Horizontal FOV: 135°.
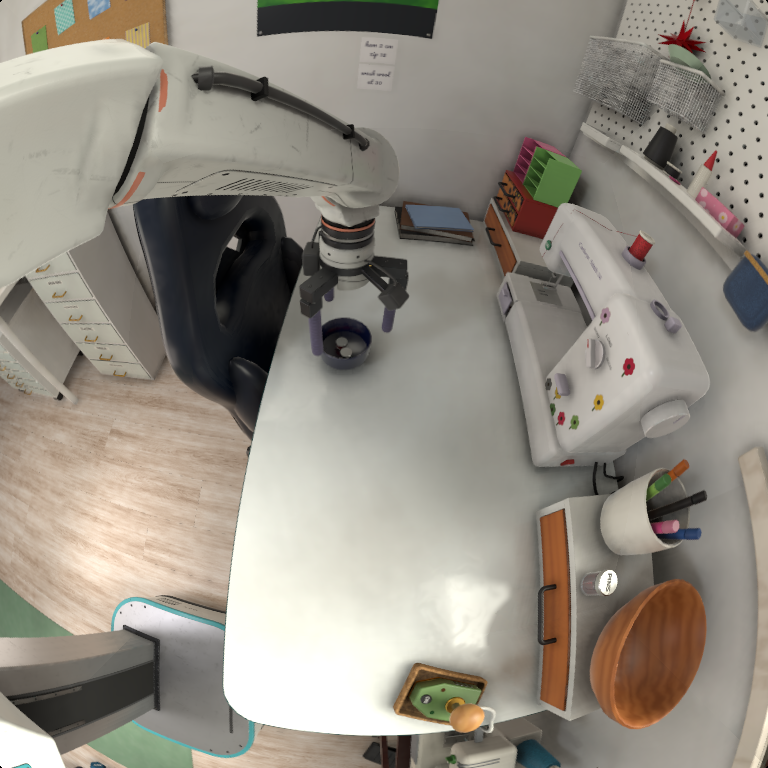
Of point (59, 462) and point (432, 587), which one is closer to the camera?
point (432, 587)

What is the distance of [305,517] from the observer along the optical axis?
0.413 meters

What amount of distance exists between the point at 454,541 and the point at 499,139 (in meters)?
0.933

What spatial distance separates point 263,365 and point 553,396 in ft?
1.787

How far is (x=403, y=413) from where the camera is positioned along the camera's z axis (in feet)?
1.686

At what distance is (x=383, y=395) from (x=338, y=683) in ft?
1.443

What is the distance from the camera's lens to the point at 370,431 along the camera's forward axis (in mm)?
492

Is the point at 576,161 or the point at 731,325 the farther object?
the point at 576,161

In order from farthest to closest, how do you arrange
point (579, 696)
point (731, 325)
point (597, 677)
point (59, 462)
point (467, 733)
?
point (59, 462) > point (467, 733) > point (731, 325) > point (579, 696) > point (597, 677)

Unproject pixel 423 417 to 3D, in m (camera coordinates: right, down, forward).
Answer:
(0.063, 0.053, 0.514)

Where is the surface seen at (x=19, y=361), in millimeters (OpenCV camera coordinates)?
(-1686, -104, 821)

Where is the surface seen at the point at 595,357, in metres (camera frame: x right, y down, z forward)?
(0.263, -0.033, 0.347)

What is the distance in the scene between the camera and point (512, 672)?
308mm

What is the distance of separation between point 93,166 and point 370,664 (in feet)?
1.674

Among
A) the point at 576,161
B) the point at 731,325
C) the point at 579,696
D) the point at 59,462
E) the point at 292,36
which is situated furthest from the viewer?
the point at 59,462

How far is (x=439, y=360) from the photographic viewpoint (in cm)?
57.7

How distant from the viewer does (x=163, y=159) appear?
84 millimetres

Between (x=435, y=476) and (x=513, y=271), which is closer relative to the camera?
(x=435, y=476)

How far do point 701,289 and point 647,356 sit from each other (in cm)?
25.9

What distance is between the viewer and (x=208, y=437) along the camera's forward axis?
1202 millimetres

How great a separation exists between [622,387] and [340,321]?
44.4 centimetres

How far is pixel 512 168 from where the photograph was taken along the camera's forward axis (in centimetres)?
73.2

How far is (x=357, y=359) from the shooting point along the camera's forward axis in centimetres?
51.9
